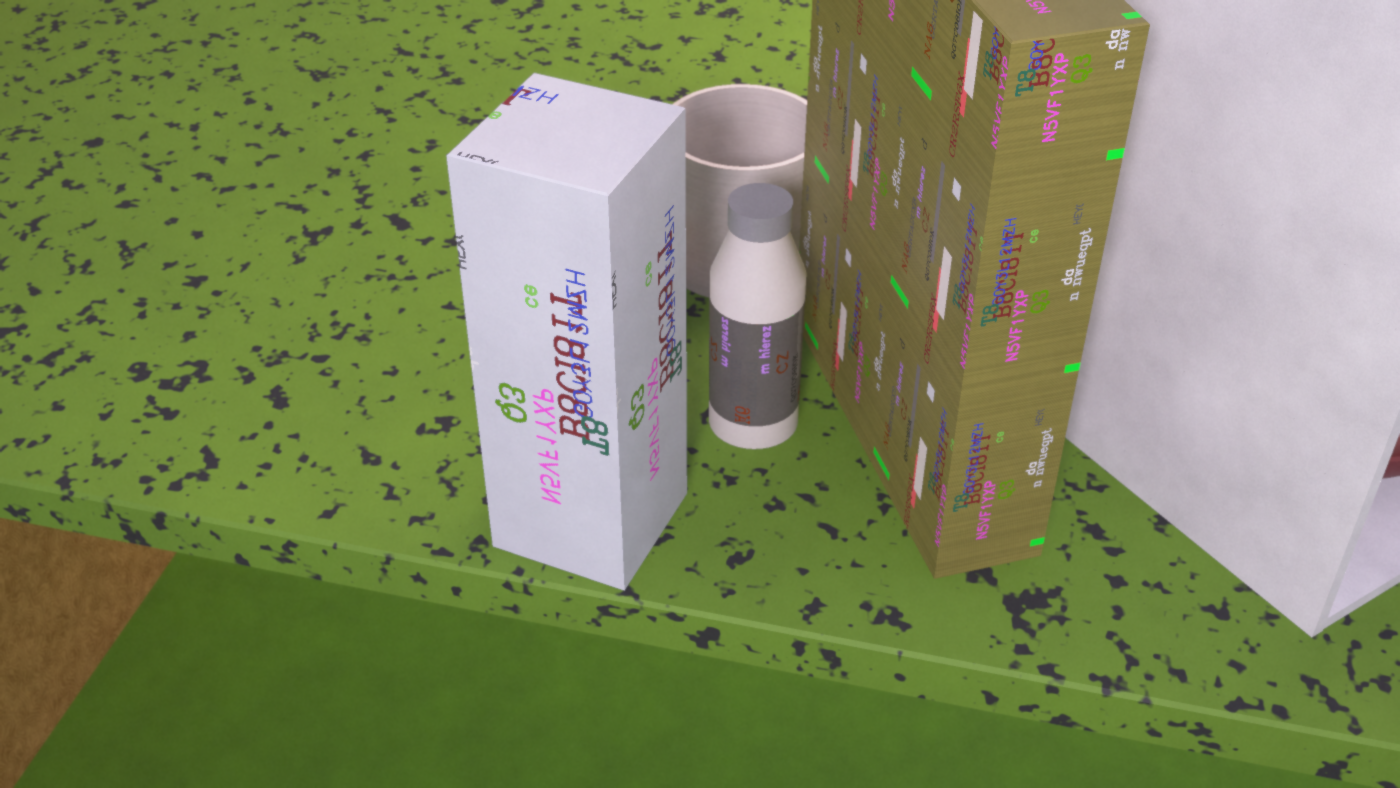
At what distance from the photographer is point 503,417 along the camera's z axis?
68.1 centimetres

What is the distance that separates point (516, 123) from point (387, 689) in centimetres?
111.2

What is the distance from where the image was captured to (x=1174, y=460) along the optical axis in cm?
73.6

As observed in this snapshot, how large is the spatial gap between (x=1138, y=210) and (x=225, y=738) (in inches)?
46.52

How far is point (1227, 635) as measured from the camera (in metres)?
0.70

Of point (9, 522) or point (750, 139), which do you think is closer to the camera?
point (750, 139)

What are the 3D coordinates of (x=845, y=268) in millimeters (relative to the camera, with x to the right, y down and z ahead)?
(71, -61, 770)

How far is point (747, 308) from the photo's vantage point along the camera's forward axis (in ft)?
2.42

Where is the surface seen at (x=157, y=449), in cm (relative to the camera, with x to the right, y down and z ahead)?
(-27.2, 2.8, 79.2)

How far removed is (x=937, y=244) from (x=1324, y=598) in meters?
0.23

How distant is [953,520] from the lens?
0.70m

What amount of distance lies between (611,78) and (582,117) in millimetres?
469

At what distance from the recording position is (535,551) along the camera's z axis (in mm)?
729

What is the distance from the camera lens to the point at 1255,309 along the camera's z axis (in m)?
0.66

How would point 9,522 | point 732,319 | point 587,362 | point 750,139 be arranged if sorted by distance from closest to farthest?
point 587,362
point 732,319
point 750,139
point 9,522

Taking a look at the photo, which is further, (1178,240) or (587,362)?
(1178,240)

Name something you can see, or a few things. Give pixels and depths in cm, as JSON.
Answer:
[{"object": "box", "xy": [577, 320], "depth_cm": 62.6}]

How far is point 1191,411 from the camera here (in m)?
0.71
